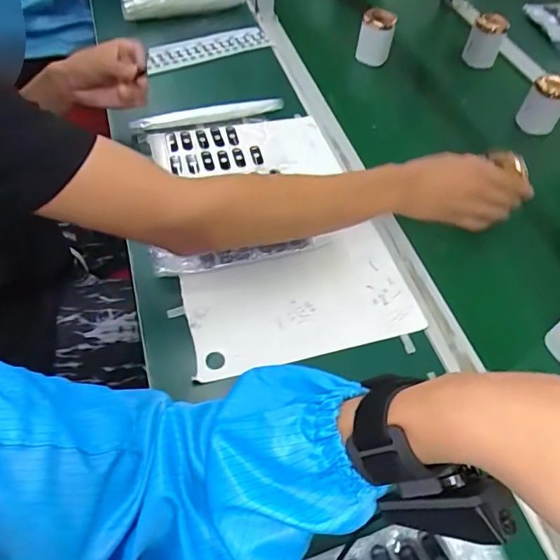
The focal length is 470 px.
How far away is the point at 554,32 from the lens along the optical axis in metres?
0.93

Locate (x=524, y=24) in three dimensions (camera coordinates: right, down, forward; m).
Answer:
(0.508, -0.531, 0.981)

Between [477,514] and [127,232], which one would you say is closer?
[477,514]

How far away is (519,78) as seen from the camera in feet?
2.90

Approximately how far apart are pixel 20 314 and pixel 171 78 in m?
0.44

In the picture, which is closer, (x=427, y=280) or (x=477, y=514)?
(x=477, y=514)

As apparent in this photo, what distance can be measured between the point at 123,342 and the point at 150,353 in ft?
0.53

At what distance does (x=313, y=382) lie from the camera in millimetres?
286

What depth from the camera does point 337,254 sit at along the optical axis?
56.0 cm

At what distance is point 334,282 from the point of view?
1.782 ft

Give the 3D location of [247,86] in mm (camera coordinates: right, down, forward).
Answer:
(-58, -344, 844)

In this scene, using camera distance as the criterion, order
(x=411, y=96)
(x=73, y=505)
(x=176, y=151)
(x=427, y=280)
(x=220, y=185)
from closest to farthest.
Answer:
1. (x=73, y=505)
2. (x=220, y=185)
3. (x=427, y=280)
4. (x=176, y=151)
5. (x=411, y=96)

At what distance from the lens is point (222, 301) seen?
520 mm

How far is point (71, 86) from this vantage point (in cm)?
61.9

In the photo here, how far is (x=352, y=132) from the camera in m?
1.01

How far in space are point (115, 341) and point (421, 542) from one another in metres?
0.48

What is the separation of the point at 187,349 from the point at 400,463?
34.3cm

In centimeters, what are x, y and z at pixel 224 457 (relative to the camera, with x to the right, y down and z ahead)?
(-3.2, 10.2, 26.5)

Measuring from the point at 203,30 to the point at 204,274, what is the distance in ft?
2.02

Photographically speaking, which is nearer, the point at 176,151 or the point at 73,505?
the point at 73,505

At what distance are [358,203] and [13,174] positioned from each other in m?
0.32

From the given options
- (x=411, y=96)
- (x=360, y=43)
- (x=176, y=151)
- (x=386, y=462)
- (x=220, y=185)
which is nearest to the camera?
(x=386, y=462)

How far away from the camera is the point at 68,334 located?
2.127 ft
